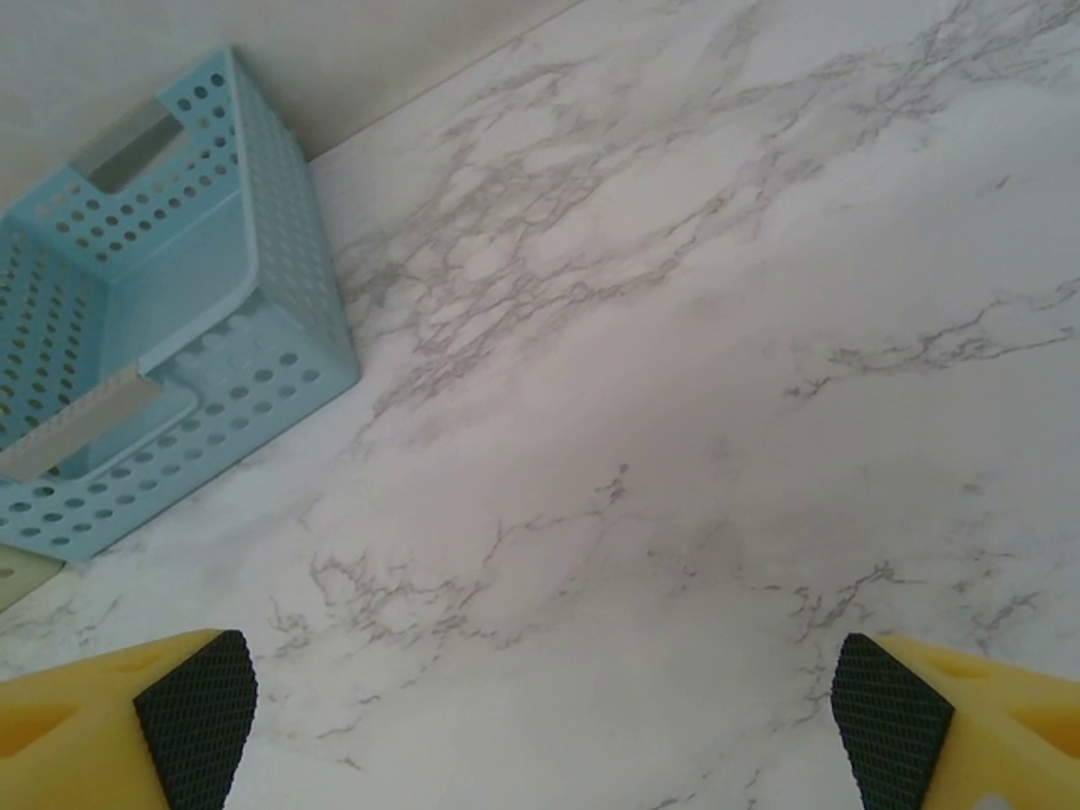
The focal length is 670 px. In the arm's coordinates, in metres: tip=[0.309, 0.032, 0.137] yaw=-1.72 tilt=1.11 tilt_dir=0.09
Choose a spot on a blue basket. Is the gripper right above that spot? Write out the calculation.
Blue basket: at (156, 355)
Going straight down, the gripper lands at: (734, 766)
Gap right in the picture ~ -0.202 m
Gap up in the picture ~ 0.155 m
Picture right, in the arm's axes = (cos(yaw), sin(yaw)) = (cos(-1.72), sin(-1.72)) = (-0.149, -0.989)
Picture up, in the arm's axes = (-sin(yaw), cos(yaw)) = (0.989, -0.149)
Move = gap right * picture right + gap up * picture up = -0.202 * (-0.149, -0.989) + 0.155 * (0.989, -0.149) = (0.183, 0.177) m
New position = tip + move = (0.309, 0.032) + (0.183, 0.177) = (0.492, 0.209) m
Length of the move = sqrt(0.183**2 + 0.177**2) = 0.255 m
Lined up (within 0.02 m)? 0.255 >= 0.02, so no
